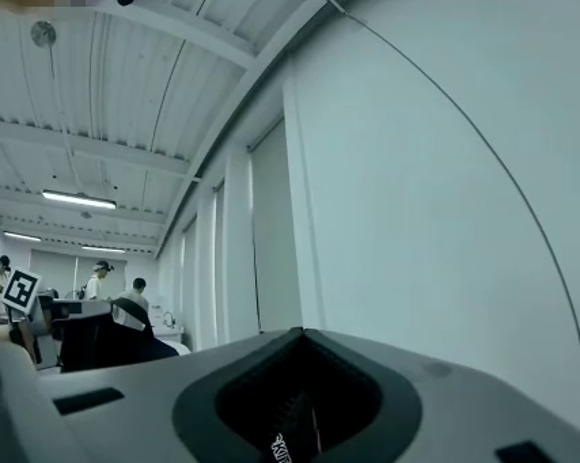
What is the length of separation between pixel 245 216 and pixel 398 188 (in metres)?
1.32

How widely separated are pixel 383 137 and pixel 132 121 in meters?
2.45

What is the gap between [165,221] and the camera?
398.4 centimetres

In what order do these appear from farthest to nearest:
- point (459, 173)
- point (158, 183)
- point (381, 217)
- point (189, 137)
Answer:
1. point (158, 183)
2. point (189, 137)
3. point (381, 217)
4. point (459, 173)

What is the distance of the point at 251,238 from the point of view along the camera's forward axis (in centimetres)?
165.7

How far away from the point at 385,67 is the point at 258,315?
65.26 inches

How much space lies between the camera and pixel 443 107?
17.69 inches

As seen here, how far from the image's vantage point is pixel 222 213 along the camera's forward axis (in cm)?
229.6

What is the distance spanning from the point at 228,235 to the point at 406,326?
52.78 inches

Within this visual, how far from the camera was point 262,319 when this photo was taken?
56.77 inches

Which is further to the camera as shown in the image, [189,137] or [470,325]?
[189,137]

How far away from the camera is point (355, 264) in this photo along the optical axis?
2.154 ft

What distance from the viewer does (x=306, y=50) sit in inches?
42.58

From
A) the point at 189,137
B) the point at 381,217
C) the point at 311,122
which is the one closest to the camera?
the point at 381,217

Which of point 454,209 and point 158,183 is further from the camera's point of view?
point 158,183

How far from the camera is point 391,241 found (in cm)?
56.0

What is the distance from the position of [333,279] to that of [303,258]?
165 millimetres

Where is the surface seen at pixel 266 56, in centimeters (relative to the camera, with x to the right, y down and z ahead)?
(-17.6, -119.1, 114.8)

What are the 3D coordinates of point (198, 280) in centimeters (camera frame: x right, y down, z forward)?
(-102.6, 54.5, 218.7)

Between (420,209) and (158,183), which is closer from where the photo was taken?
(420,209)

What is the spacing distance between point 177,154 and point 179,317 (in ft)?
9.28

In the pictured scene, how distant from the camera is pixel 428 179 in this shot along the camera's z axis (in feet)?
1.59

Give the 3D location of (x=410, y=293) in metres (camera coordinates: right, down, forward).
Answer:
(0.329, 0.173, 0.493)
